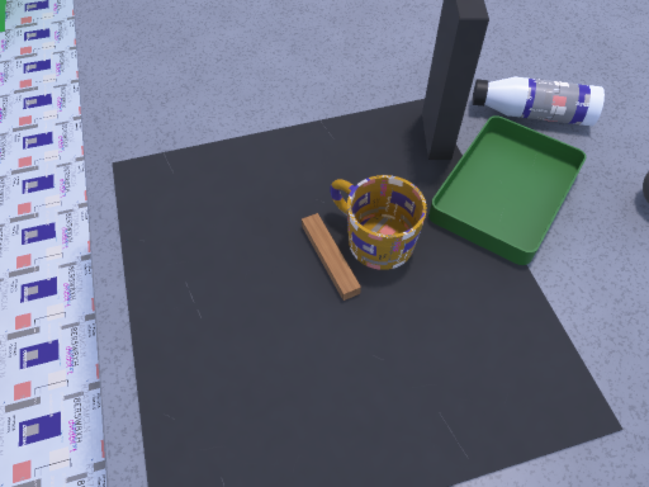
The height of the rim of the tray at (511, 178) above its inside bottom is 0.02 m.
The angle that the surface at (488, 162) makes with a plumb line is 90 degrees.
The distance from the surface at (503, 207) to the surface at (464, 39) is 0.18 m.
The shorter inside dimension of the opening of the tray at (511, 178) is 0.11 m.
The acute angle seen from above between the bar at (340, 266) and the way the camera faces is 25 degrees.
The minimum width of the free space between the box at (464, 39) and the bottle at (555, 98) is 0.03 m.
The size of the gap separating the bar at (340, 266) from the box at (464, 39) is 0.15 m.
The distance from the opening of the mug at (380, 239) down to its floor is 0.06 m.
